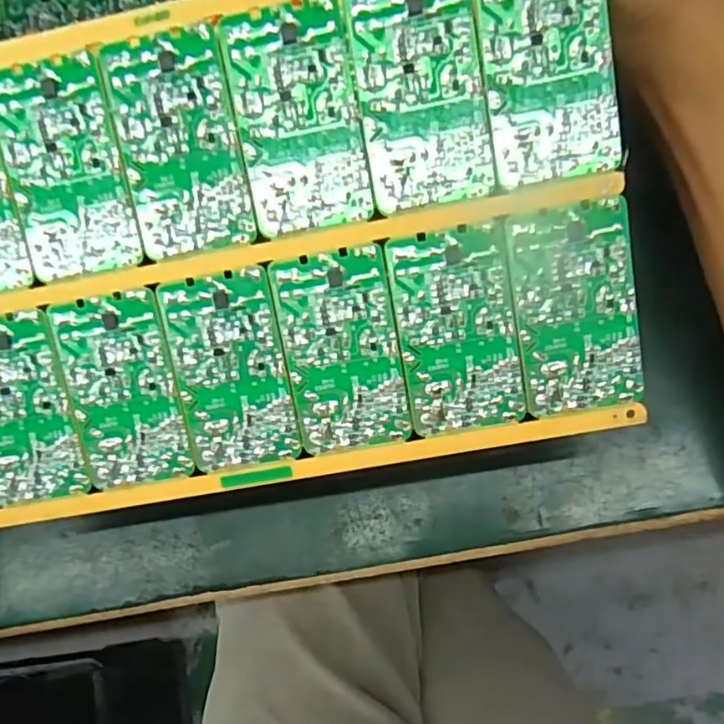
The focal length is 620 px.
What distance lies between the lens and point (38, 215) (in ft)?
0.705

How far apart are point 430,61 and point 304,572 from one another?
18.8 cm

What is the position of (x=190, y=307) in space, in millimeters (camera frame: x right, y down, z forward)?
(-55, -15, 210)

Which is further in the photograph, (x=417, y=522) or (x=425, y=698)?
(x=425, y=698)

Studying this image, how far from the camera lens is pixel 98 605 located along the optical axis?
26.1cm

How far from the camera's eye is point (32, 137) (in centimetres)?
21.6

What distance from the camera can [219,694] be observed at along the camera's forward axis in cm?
38.6

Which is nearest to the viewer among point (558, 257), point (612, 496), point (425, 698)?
point (558, 257)

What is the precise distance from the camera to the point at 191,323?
8.27 inches

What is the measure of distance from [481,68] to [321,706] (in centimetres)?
33.9

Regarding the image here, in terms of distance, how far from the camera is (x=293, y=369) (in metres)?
0.206

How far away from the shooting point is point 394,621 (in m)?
0.383

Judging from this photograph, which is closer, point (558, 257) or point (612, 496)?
point (558, 257)

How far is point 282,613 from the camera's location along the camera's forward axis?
361mm

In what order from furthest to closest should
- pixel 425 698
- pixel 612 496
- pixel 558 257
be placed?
pixel 425 698 → pixel 612 496 → pixel 558 257

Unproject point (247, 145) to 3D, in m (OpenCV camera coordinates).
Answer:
(-0.034, -0.063, 0.207)

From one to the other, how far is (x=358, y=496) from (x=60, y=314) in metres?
0.127

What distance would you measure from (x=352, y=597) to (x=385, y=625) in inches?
1.37

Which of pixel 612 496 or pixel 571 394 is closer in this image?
pixel 571 394

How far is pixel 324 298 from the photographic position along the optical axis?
0.671 feet

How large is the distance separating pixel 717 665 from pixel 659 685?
94 mm

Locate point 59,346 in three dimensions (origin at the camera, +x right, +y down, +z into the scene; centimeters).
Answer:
(-9.9, -0.3, 21.5)

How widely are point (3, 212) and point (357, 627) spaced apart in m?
0.278
